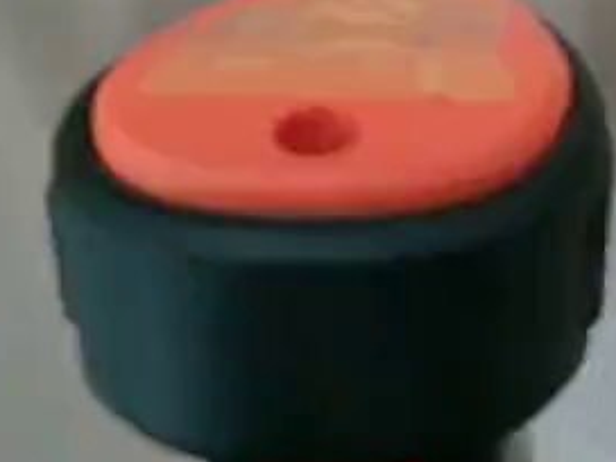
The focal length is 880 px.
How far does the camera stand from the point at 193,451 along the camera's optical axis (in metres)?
0.09

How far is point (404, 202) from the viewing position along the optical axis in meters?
0.08

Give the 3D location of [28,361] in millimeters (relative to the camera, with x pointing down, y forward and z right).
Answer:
(29, 212, -62)

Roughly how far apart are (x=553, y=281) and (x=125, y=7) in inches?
4.50

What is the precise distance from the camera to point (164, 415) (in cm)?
8.5

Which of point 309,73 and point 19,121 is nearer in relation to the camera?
point 309,73

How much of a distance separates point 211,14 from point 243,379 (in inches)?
1.85

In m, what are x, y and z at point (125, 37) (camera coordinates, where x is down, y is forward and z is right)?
(-0.037, 0.170, -0.034)

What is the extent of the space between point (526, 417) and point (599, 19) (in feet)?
0.31

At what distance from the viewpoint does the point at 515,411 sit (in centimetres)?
8.3

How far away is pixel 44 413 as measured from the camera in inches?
8.62

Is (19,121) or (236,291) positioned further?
(19,121)

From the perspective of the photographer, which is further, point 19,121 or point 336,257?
point 19,121

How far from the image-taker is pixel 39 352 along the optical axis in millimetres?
210

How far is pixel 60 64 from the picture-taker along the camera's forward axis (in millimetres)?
175

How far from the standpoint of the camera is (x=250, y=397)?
0.08 metres

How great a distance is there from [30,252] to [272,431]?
0.13 meters

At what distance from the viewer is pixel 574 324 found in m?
0.08

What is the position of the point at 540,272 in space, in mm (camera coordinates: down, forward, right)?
(4, 78, 21)

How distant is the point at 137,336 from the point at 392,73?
0.116 ft
